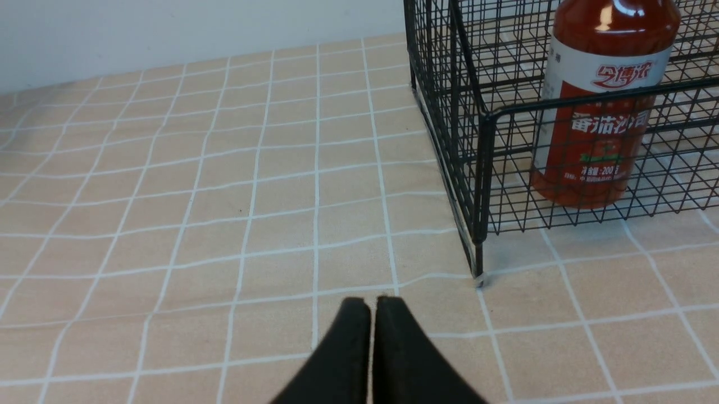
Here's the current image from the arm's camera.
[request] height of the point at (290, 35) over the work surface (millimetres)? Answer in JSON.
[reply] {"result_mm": 16}
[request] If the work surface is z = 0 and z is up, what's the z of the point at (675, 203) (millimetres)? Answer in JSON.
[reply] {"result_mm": 0}
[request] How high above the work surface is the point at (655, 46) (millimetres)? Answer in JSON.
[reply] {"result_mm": 130}
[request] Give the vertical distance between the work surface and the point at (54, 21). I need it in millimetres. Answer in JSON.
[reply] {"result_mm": 66}
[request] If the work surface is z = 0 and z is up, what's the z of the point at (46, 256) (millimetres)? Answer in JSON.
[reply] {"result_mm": 0}
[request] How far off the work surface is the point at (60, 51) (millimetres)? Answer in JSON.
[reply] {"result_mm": 33}
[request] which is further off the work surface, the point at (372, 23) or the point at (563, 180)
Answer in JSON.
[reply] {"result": "point at (563, 180)"}
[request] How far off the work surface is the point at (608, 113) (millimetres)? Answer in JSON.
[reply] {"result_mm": 100}
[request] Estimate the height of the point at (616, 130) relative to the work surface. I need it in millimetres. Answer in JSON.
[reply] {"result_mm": 90}
